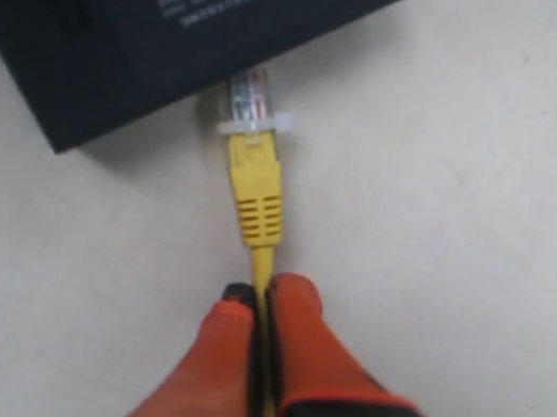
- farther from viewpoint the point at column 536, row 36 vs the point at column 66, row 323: point at column 536, row 36
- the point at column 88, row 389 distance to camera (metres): 0.13
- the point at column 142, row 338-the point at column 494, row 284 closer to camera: point at column 142, row 338
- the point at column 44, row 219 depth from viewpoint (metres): 0.12
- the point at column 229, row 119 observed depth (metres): 0.11
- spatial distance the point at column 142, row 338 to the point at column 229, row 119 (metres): 0.06
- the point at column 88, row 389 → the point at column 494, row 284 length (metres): 0.12
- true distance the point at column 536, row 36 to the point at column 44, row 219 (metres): 0.14
